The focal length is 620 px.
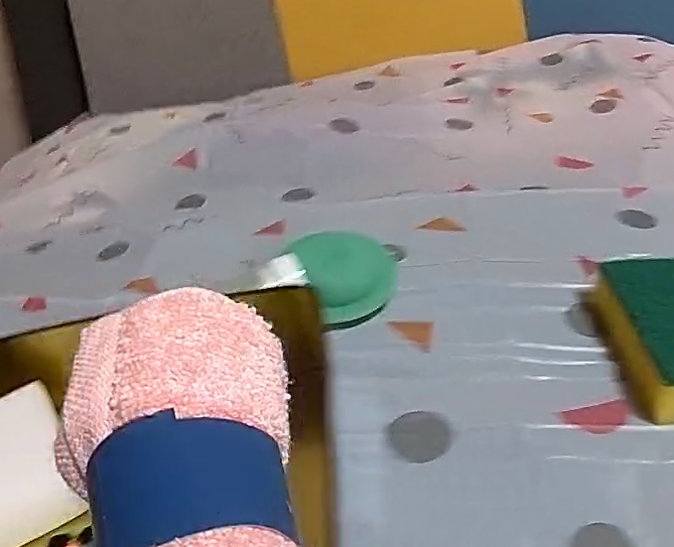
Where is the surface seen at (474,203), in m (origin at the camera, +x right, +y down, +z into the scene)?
(0.105, -0.055, 0.465)

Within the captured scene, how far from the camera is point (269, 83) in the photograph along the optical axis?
3.211 ft

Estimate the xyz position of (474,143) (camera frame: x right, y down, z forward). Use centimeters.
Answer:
(14.5, -13.7, 62.5)

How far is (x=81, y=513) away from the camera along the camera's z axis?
0.766 feet

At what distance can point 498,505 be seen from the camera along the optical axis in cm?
23.2

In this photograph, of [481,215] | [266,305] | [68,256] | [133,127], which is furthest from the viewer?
[133,127]

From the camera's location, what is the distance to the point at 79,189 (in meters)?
0.604

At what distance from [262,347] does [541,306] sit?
258 millimetres

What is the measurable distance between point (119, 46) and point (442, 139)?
2.119 ft

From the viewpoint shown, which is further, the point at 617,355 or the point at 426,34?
the point at 426,34

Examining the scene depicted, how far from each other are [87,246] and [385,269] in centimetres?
28.4

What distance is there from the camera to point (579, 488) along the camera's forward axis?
0.235m

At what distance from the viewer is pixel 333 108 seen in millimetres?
694

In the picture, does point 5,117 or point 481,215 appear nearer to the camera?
point 481,215

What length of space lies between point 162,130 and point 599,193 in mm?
517

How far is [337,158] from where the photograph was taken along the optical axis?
59.8cm

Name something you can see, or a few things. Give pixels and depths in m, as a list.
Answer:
- green round puff (339, 280): 0.342 m
- rolled pink towel (196, 546): 0.083 m

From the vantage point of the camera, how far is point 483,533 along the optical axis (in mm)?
222
